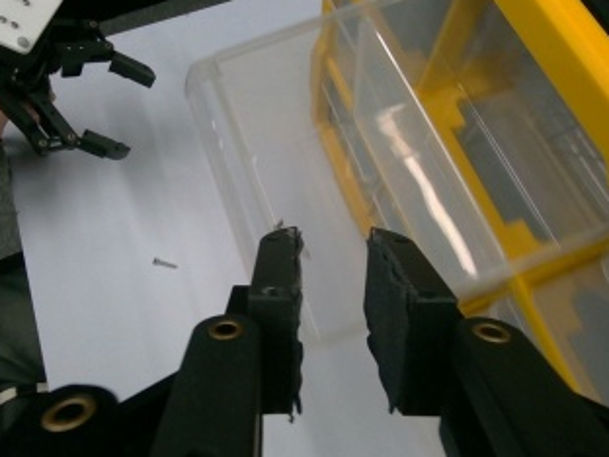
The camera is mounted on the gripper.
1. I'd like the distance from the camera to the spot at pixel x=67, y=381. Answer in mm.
About 392 millimeters.
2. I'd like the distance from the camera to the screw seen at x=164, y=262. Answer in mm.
About 436 millimeters.
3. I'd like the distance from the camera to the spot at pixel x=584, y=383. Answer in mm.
About 191 millimeters.
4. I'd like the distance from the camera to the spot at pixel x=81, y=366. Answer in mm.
About 397 millimeters.
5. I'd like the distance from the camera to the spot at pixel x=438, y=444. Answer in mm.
About 380 millimeters.
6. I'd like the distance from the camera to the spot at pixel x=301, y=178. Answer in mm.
About 473 millimeters.
